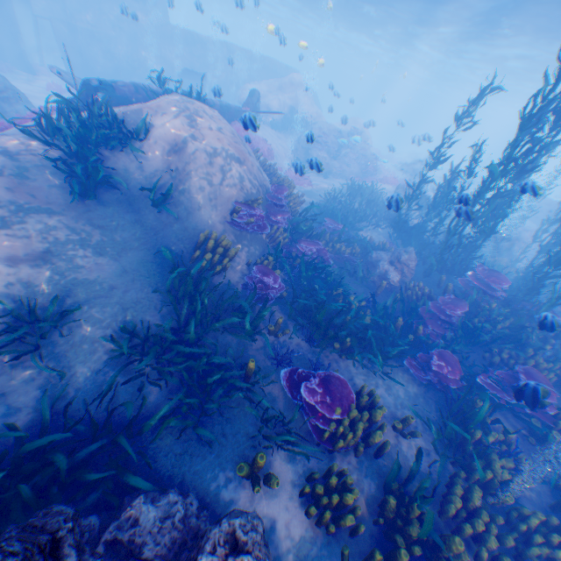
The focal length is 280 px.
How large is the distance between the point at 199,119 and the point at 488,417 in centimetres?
1133

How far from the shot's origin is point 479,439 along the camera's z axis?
235 inches

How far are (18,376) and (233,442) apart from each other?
3753 millimetres

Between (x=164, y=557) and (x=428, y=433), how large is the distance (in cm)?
544

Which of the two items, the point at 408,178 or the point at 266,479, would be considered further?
the point at 408,178

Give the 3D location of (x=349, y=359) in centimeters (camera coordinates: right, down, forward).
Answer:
(179, 206, 728)

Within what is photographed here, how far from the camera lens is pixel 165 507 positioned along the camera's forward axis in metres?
3.69

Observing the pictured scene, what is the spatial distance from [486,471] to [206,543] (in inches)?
206

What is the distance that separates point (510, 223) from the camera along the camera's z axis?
1530 centimetres

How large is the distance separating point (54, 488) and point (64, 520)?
1323mm

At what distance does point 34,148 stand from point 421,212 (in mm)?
17504

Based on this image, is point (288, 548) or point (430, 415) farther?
point (430, 415)

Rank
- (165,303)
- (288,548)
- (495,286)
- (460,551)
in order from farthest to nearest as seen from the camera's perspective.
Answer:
(495,286) > (165,303) > (460,551) > (288,548)

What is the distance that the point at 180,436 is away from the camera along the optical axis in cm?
479

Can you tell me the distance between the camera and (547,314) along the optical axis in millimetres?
6762

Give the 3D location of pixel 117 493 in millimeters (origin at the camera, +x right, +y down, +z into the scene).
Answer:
(-2324, 3035, 3988)

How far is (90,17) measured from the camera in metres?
22.9

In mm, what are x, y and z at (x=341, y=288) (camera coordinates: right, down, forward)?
(1961, 268, 9031)

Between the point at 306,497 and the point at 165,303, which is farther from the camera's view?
the point at 165,303

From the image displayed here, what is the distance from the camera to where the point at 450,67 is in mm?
38062

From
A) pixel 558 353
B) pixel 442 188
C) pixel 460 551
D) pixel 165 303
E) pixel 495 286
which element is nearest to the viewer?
pixel 460 551

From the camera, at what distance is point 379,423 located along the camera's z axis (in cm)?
603

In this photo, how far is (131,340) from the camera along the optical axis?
5.70m
